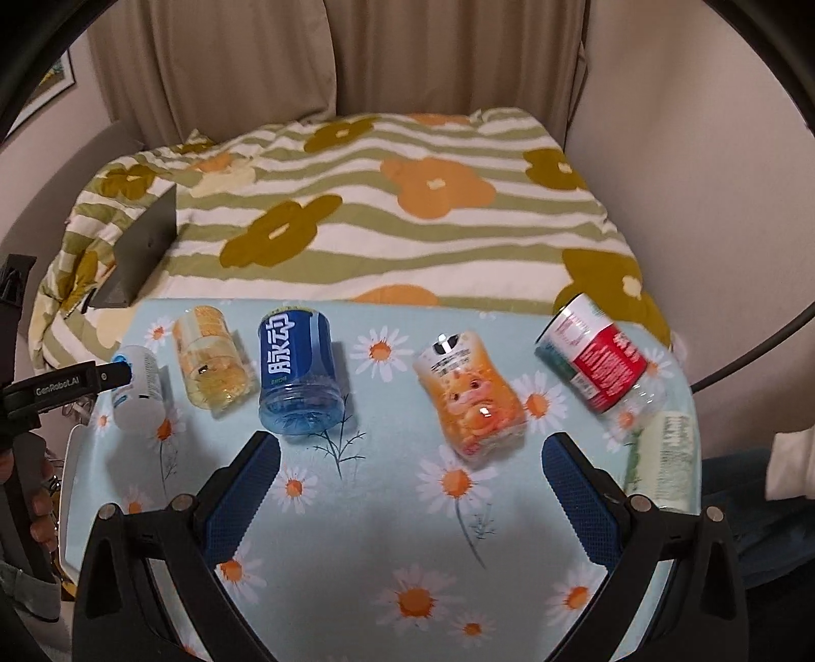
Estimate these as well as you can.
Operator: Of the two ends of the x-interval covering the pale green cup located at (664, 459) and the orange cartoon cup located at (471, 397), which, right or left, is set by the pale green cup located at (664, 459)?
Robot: right
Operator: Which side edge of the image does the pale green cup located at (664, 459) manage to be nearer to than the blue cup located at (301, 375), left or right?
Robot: right
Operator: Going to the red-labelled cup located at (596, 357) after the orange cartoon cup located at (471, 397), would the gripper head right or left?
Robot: right
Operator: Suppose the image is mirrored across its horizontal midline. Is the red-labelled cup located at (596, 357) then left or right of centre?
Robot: right
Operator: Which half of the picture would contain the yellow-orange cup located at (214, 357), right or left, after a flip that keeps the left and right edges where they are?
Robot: left
